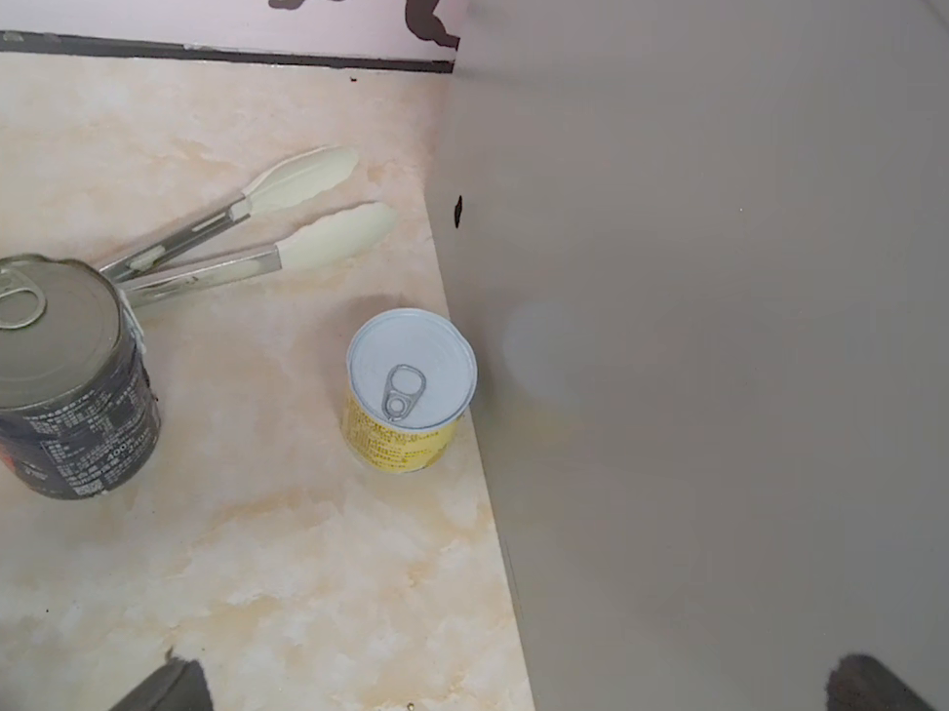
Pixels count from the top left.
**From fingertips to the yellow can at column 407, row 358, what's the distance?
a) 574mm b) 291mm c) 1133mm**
b

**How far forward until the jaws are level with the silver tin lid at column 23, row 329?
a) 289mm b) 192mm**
b

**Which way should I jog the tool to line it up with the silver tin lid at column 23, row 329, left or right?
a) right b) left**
b

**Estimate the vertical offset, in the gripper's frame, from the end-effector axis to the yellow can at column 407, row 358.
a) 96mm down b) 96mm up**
a

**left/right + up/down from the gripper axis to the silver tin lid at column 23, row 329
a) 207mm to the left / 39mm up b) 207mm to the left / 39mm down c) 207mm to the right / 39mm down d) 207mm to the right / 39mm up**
b

